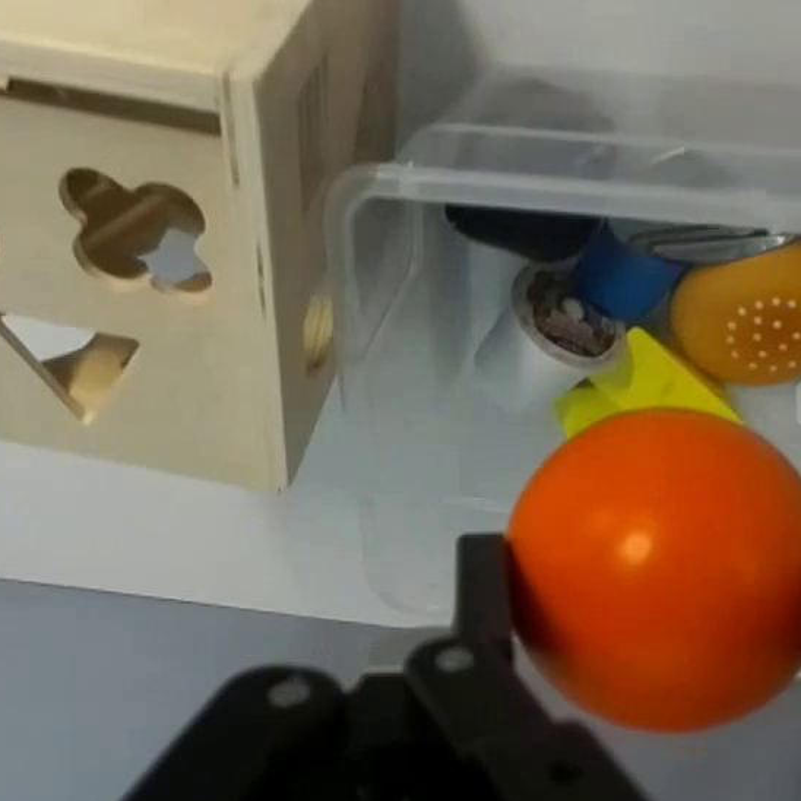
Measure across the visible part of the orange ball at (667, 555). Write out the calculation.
Actual size ≈ 4.8 cm
Opposite edges: (667, 408), (667, 730)
Apparent size = 730 - 408 = 322 px
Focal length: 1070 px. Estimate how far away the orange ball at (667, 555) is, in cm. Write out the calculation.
Distance from the camera = focal length * actual size / apparent size = 1070 * 4.8 / 322 = 16.0 cm
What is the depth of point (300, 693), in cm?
11.4
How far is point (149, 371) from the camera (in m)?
0.321
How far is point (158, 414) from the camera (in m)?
0.333
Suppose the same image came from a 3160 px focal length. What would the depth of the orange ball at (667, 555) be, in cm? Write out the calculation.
Distance from the camera = focal length * actual size / apparent size = 3160 * 4.8 / 322 = 47.1 cm
